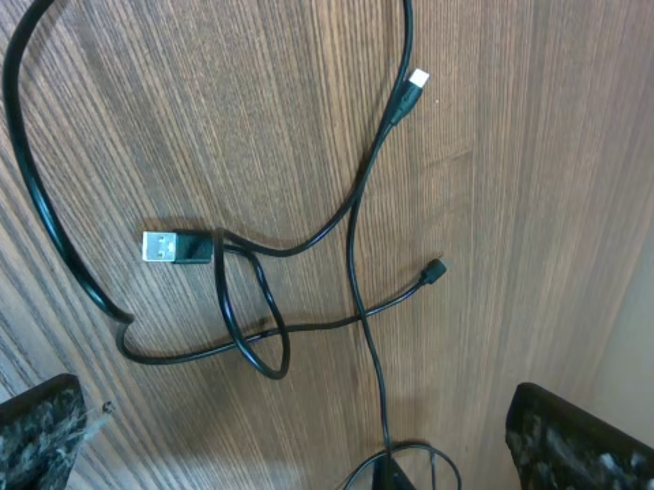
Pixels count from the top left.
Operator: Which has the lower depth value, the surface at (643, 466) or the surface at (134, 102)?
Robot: the surface at (643, 466)
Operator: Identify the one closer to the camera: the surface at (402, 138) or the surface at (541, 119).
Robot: the surface at (402, 138)
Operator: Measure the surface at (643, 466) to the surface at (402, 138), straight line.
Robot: 19.2 cm
